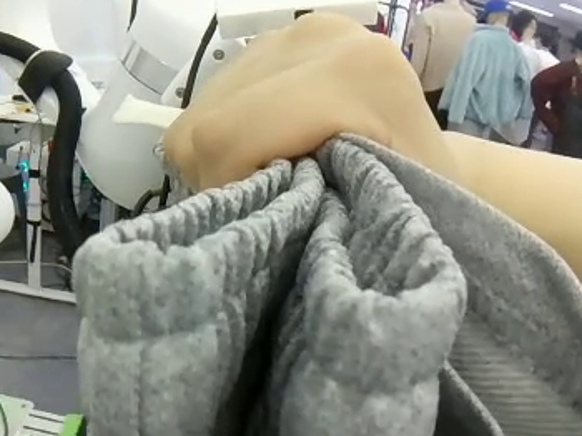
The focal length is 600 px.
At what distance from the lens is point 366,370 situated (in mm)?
73

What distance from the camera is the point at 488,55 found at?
12.044 ft

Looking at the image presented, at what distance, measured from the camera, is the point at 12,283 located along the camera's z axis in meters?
2.802

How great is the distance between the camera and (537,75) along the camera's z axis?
12.463 feet

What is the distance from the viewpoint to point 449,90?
3849mm

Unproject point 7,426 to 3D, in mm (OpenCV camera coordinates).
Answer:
(-427, 313, 802)

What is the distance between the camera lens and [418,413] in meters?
0.074

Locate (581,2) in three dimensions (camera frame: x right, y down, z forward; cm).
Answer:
(311.3, -232.1, 564.8)

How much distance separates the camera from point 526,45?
158.97 inches

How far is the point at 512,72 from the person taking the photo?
12.264ft

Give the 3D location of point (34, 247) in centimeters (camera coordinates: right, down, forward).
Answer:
(-124.1, 12.7, 273.5)

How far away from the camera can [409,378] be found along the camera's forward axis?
0.241ft
